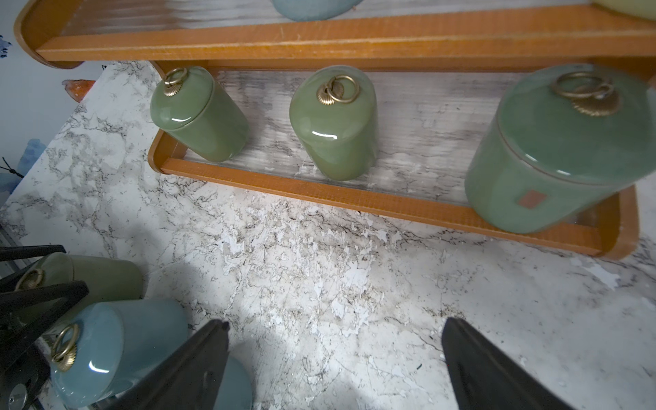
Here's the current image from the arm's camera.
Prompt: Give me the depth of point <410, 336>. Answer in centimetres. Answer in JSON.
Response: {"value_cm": 20.9}

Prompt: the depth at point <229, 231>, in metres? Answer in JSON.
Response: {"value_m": 0.285}

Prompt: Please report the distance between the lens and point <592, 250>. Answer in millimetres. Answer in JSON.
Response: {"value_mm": 176}

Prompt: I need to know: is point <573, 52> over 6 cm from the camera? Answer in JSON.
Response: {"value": true}

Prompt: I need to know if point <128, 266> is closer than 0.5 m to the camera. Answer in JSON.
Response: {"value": true}

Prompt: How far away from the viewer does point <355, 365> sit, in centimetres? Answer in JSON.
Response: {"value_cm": 21.2}

